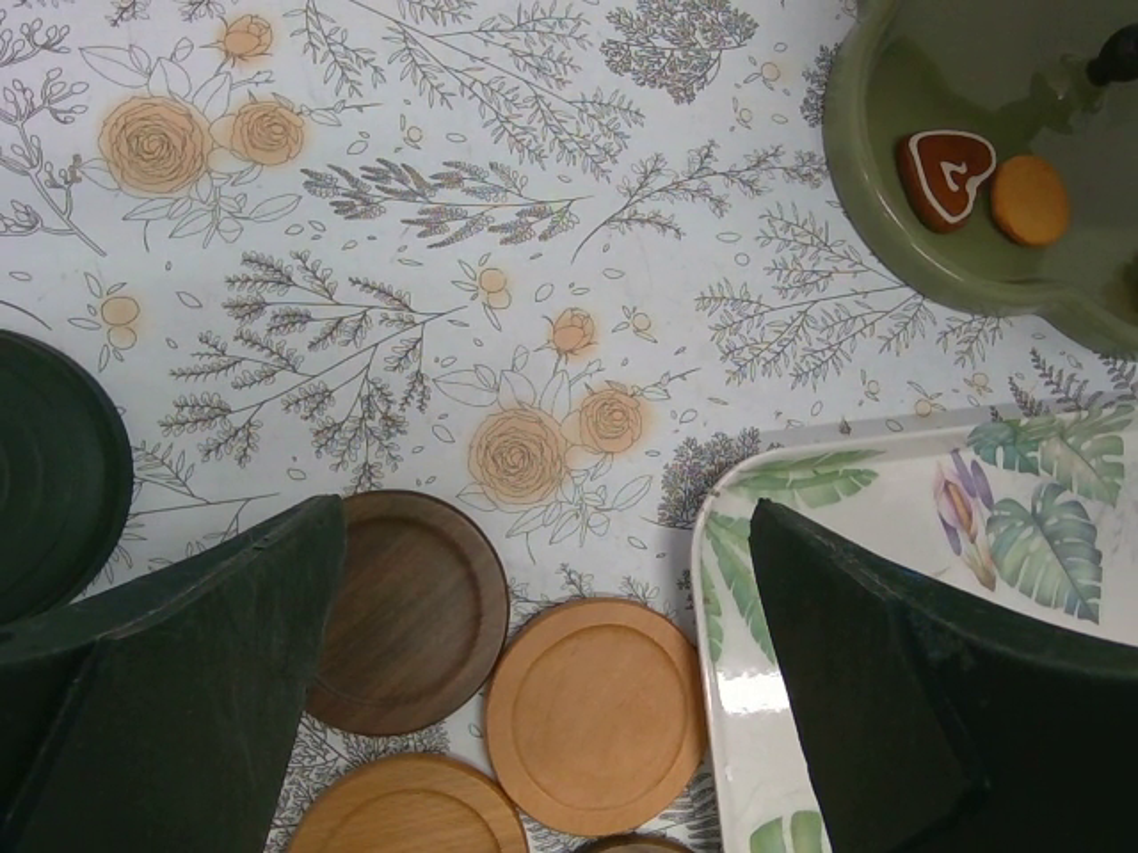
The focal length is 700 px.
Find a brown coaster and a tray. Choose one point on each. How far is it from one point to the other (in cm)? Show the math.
Brown coaster: pixel (420, 612), depth ≈ 26.0 cm
Tray: pixel (1014, 510), depth ≈ 31.0 cm
Offset across the image ≈ 25.8 cm
Depth offset = 31.0 - 26.0 = 5.0 cm
Total distance = √(offset across the image² + depth offset²) = √(25.8² + 5.0²) = 26.3 cm
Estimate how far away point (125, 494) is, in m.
0.246
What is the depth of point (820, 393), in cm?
30.4
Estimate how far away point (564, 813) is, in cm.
26.2
